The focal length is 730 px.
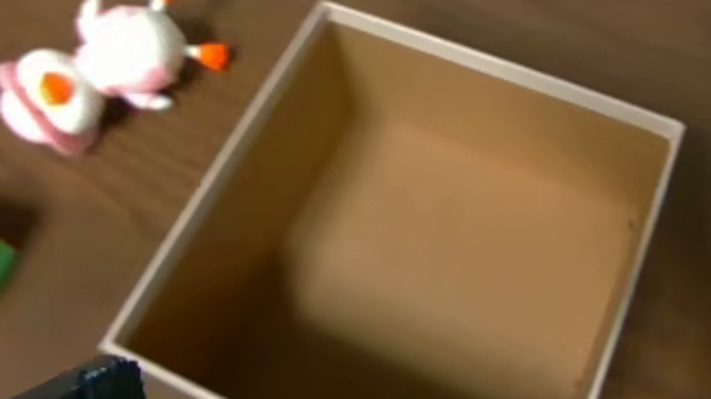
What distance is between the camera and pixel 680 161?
397mm

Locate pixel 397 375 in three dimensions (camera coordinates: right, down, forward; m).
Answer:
(0.023, 0.090, 0.378)

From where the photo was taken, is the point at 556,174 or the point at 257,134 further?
the point at 556,174

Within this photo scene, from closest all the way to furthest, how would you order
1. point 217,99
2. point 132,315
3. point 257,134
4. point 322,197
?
point 132,315, point 257,134, point 322,197, point 217,99

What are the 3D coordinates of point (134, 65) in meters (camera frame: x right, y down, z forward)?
(-0.122, -0.076, 0.432)

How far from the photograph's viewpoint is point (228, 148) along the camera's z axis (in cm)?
33.1

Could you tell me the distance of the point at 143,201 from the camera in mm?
446

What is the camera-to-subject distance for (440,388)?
37.2cm

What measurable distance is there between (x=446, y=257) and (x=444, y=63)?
0.11m

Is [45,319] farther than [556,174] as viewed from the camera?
Yes

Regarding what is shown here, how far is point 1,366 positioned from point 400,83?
0.26 m

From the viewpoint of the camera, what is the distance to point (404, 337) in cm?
38.5

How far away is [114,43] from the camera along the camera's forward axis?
431mm

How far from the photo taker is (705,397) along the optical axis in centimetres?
34.6

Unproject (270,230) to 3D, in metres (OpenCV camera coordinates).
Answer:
(-0.043, 0.016, 0.399)

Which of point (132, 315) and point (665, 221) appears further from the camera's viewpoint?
point (665, 221)

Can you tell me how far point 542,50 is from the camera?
1.453ft

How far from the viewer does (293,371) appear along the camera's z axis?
0.39m

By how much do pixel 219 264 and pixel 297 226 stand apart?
70 millimetres

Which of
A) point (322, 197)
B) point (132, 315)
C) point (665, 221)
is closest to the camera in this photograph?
point (132, 315)

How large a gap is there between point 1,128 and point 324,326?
245mm

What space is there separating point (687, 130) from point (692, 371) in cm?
14.2

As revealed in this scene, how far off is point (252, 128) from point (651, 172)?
0.628ft
